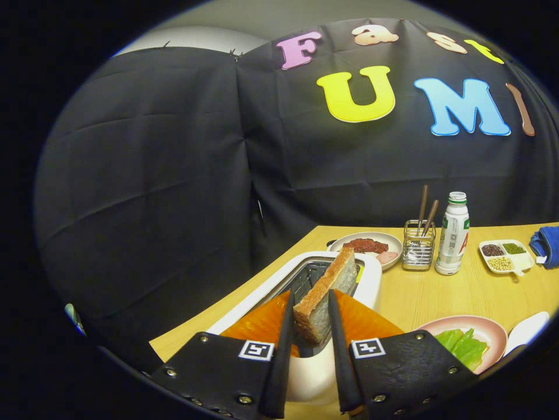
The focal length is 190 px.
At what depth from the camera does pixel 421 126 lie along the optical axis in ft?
1.62

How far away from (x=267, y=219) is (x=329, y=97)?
743 mm

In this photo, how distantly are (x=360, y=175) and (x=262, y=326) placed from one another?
0.72 metres

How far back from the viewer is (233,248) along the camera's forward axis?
0.86 meters

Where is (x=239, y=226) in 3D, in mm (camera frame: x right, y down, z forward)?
(-196, 89, 901)

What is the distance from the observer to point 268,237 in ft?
3.42

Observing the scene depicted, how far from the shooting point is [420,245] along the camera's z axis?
1.108 feet

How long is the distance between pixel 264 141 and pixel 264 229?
52.9cm

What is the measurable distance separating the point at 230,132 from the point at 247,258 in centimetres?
72.4

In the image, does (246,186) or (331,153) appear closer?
(331,153)

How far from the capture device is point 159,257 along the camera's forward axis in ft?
1.93

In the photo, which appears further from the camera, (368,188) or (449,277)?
(368,188)

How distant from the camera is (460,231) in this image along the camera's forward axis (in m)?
0.24

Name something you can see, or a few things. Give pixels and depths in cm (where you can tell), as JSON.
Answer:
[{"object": "wooden table", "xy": [459, 291], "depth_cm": 21.0}, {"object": "white toaster", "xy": [370, 280], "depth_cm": 15.1}, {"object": "pink plate", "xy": [492, 328]}, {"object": "blue cloth", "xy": [553, 245]}, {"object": "white dish", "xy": [529, 329]}, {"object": "white bottle", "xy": [452, 233], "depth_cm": 25.6}]

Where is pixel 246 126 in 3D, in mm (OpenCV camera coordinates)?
(-198, -514, 933)

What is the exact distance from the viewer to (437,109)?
427 mm

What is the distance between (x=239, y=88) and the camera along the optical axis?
896mm

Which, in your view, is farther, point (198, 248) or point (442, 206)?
point (198, 248)
